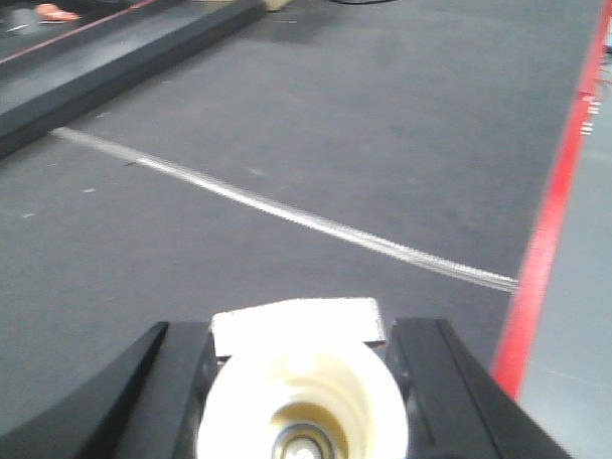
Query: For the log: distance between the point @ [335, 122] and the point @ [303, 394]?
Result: ~79.8 centimeters
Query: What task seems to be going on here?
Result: The gripper seems to be holding or moving a round white object.
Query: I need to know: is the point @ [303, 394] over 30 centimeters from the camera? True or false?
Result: false
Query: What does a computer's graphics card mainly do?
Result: Produces images for the display
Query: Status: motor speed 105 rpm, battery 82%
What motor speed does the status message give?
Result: The motor speed is 105 rpm.
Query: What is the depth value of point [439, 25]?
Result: ~129.2 centimeters
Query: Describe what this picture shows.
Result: A gripper with dark fingers holds a round white object with a hollow centre above a dark grey surface that has a pale line across it and a red strip along its right side.
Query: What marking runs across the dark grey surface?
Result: A thin, pale straight line
